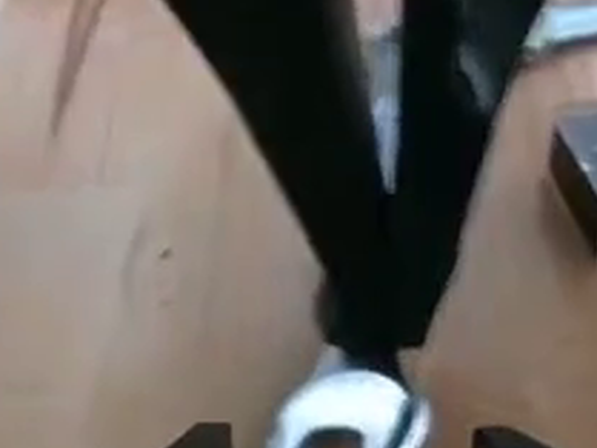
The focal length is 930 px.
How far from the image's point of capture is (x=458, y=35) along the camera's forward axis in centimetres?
9.6

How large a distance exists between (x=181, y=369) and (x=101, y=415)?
1.3cm

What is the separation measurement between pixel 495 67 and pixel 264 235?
6.5cm

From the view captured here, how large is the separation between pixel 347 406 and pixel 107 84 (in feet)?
0.318

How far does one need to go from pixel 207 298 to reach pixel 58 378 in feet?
0.085

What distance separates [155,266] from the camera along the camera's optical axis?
0.151 metres

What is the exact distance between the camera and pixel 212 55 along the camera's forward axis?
100 millimetres

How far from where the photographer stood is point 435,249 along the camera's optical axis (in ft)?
0.370

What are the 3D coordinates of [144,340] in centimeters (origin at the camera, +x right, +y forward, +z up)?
(-2.3, 13.9, -1.8)

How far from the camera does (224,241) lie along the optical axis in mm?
154

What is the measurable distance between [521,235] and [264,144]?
61 mm

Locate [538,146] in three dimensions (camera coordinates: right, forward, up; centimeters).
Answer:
(4.2, 16.6, 1.3)

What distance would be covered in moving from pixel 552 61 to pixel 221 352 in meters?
0.092

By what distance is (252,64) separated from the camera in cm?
10.0

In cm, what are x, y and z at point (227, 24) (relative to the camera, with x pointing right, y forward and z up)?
(-0.7, 9.8, 2.0)

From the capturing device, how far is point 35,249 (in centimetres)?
15.6

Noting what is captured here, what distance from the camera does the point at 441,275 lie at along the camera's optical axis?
0.378ft

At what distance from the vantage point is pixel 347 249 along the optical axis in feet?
0.372
